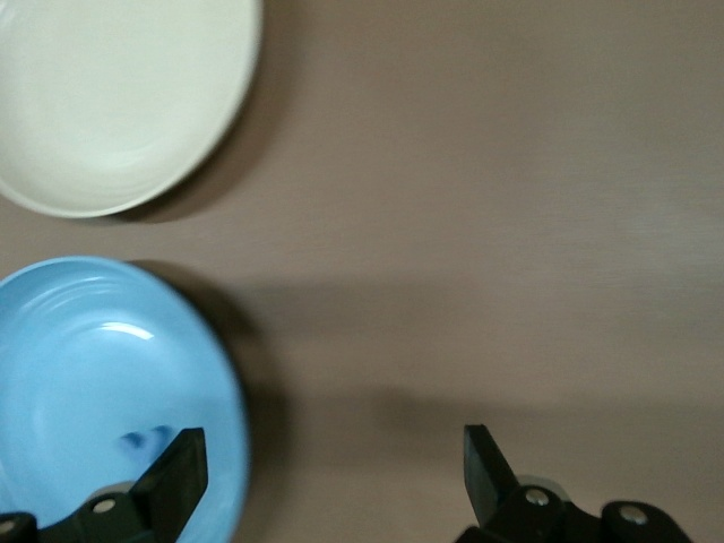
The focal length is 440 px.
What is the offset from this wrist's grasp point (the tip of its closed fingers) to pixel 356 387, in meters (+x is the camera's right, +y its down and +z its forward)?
(0.007, 0.001, 0.071)

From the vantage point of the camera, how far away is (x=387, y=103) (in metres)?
0.234

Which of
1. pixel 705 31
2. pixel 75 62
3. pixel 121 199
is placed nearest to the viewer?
pixel 705 31

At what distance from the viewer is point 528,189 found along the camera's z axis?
0.218 m

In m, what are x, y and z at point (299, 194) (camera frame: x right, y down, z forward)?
(-0.036, -0.044, 0.244)

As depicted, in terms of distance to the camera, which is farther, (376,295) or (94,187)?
(94,187)

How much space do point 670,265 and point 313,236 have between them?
0.580 feet

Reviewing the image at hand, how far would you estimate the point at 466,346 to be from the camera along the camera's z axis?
0.223 metres

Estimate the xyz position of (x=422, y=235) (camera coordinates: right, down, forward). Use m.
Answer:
(0.030, -0.020, 0.229)

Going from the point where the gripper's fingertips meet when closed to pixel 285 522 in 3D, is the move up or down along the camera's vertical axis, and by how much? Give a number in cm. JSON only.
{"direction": "down", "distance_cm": 7.8}

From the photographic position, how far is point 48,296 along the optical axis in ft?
0.865

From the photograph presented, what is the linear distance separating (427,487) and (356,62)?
229 millimetres

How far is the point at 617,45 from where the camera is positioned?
0.211 meters

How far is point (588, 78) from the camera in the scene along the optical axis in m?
0.214

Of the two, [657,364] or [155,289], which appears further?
[155,289]

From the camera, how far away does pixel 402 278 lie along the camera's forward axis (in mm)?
231

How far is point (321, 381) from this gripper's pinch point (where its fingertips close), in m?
0.076

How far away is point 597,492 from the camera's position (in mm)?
209

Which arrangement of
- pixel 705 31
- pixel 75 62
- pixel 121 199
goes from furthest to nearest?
pixel 75 62 > pixel 121 199 > pixel 705 31

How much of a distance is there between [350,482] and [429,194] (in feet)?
0.523

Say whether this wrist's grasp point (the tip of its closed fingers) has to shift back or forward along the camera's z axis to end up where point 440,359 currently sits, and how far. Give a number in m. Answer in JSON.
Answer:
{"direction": "forward", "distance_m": 0.062}

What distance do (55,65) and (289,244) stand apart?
0.650ft

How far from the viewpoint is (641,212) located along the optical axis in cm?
20.7

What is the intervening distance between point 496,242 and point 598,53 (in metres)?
0.105

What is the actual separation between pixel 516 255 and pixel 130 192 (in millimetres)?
216

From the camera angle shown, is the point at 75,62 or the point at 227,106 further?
the point at 75,62

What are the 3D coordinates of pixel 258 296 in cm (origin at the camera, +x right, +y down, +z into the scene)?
(-6.0, 1.3, 24.8)
